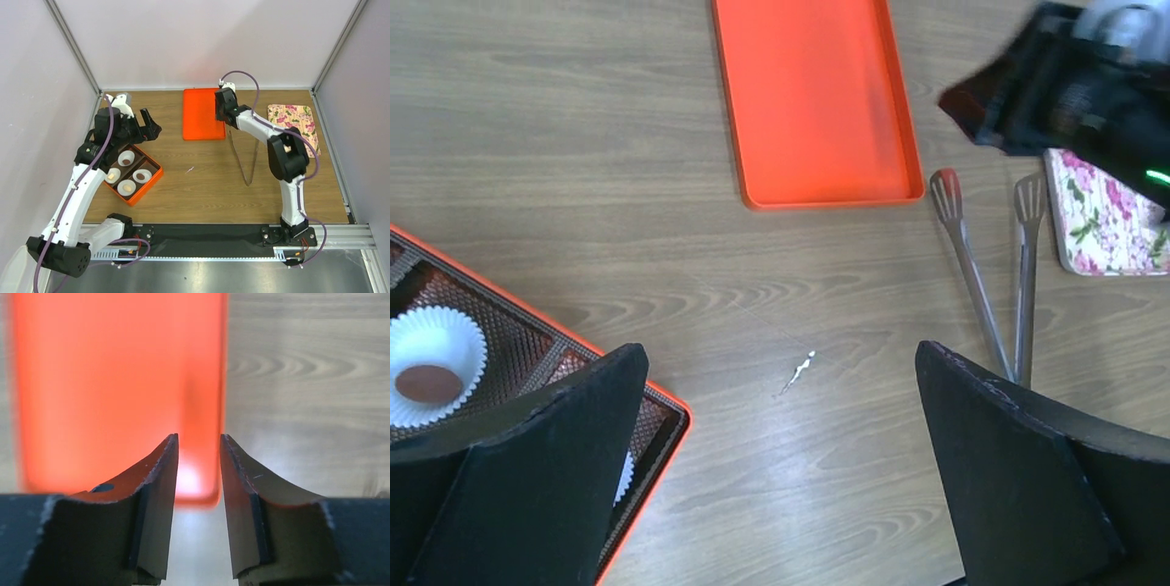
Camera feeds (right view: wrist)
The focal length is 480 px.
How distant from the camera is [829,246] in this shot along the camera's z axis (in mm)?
467

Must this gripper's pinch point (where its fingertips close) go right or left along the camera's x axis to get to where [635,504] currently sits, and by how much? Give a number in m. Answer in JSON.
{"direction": "left", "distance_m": 0.100}

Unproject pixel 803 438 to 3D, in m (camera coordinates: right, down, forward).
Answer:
(0.018, 0.128, 0.429)

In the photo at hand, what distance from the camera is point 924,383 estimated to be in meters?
0.143

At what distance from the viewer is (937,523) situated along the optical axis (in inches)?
18.50

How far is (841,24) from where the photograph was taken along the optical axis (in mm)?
512

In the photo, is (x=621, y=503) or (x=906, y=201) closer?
(x=621, y=503)

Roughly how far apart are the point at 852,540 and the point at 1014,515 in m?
0.391

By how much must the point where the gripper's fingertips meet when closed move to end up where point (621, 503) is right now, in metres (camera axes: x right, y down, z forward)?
(-0.113, 0.127, 0.182)

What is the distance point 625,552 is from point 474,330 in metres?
0.198

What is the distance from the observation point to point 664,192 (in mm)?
411

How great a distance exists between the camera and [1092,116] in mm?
297

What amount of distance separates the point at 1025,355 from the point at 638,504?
0.443 m

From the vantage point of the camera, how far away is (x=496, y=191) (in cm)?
36.1

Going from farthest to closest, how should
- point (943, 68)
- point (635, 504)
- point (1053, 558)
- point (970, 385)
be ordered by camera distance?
point (943, 68) > point (635, 504) > point (970, 385) > point (1053, 558)

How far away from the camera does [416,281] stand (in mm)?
311

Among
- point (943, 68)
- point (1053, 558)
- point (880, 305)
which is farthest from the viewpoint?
point (943, 68)

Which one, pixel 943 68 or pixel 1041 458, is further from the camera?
pixel 943 68

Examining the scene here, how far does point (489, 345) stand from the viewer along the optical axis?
13.16 inches

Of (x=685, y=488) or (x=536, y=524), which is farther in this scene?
(x=685, y=488)

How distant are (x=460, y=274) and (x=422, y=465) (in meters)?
0.294

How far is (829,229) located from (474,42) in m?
0.332

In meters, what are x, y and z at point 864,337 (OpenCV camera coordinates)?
(0.079, 0.040, 0.468)

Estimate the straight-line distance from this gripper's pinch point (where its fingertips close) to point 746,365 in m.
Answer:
0.274

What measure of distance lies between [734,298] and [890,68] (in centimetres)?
31.9

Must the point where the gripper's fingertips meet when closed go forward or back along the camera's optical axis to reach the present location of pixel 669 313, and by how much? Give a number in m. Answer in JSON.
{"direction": "forward", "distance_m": 0.249}

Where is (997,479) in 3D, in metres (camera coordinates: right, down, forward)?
(0.043, 0.036, 0.094)
